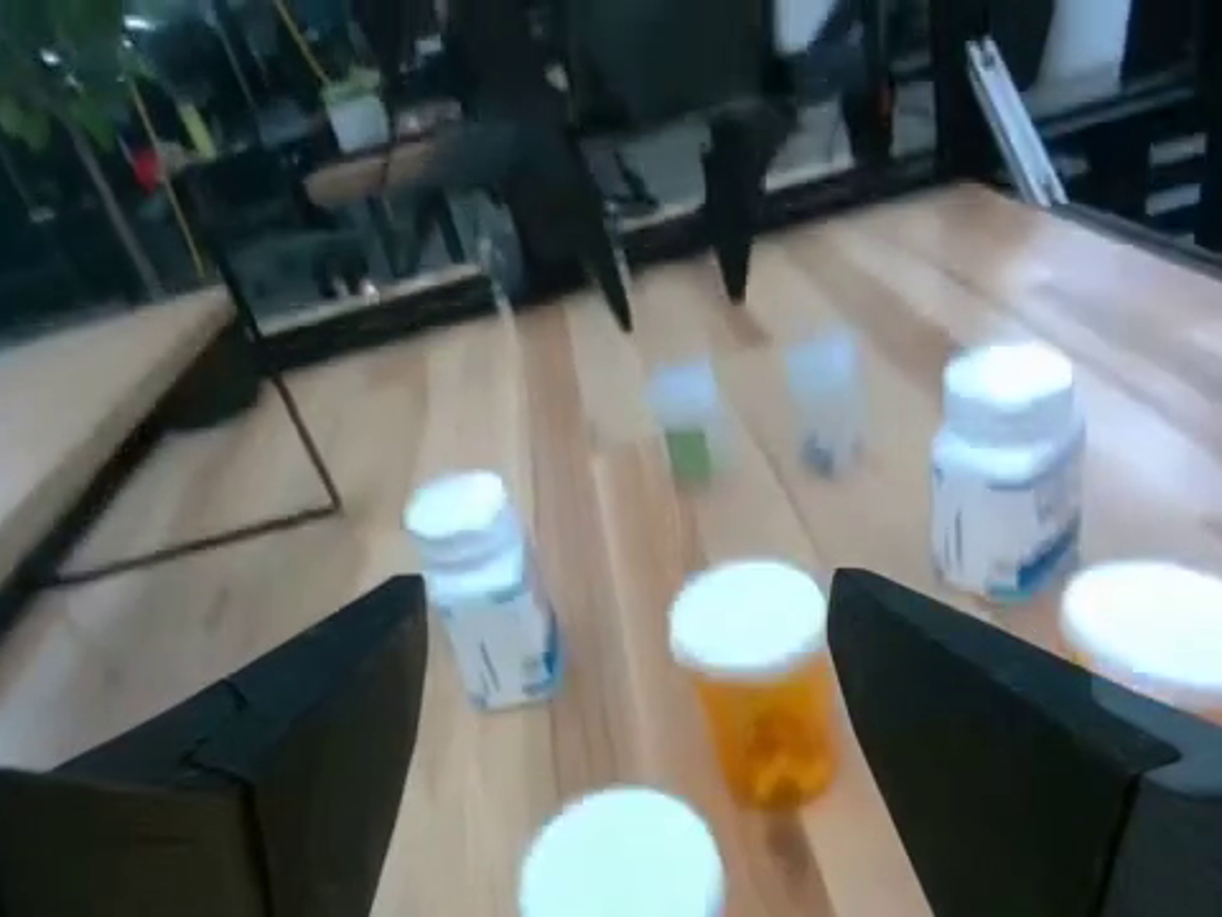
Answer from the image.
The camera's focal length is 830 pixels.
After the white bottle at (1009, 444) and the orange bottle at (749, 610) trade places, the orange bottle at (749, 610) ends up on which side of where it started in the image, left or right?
right
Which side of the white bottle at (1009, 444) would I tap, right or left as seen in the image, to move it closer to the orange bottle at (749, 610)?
right
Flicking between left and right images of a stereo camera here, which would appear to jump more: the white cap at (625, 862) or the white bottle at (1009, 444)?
the white cap
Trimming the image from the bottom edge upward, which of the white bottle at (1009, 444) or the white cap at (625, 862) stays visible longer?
the white bottle
